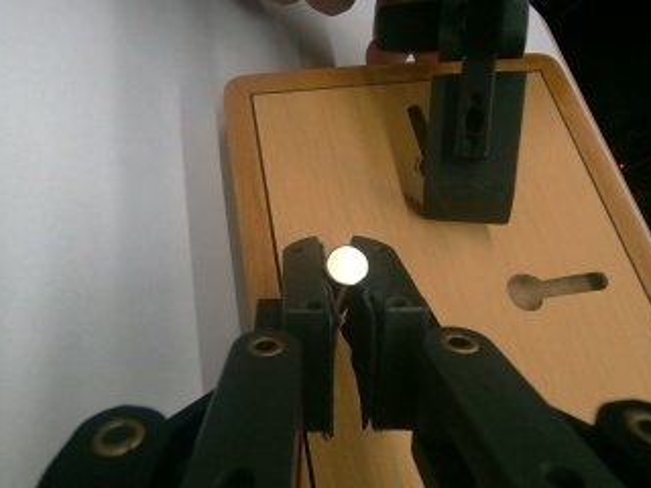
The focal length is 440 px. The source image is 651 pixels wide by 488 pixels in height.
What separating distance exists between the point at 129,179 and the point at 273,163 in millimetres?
45

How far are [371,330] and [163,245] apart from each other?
0.255 feet

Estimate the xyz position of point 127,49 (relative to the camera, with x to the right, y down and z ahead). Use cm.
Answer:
(-6.9, -6.7, 14.8)

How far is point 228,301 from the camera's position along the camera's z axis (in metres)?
0.131

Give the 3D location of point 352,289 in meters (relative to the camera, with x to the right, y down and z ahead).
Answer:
(0.005, 0.009, 0.085)

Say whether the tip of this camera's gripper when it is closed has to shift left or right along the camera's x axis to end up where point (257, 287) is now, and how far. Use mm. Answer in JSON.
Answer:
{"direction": "left", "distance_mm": 20}

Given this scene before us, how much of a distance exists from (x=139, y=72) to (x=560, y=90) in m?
0.140

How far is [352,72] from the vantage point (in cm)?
14.6

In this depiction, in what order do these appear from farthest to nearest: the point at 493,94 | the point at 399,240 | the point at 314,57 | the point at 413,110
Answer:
the point at 314,57 → the point at 413,110 → the point at 399,240 → the point at 493,94

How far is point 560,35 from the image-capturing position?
1.261 metres

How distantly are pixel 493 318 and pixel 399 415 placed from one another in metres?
0.040

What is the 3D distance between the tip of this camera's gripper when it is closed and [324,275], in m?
0.027

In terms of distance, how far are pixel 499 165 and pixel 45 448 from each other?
11.8cm

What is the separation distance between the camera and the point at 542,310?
10.7 cm

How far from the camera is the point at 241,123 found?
13.1 centimetres

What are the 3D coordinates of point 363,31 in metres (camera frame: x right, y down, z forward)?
(0.021, -0.121, 0.253)

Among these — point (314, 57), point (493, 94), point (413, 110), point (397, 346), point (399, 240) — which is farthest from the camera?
point (314, 57)

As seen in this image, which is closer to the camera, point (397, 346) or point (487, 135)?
point (397, 346)

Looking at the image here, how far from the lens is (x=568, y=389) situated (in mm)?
101

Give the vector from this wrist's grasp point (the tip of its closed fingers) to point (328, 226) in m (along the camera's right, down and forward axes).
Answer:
(-0.001, -0.011, 0.004)

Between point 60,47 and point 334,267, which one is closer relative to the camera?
point 334,267

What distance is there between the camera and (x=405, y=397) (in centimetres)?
7.7

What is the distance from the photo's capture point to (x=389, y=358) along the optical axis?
0.244 ft

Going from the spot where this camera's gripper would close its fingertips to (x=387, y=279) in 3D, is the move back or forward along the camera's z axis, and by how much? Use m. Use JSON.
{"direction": "back", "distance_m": 0.030}

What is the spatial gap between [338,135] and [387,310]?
75 millimetres

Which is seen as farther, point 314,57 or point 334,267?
point 314,57

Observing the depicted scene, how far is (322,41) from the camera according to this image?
22.3 centimetres
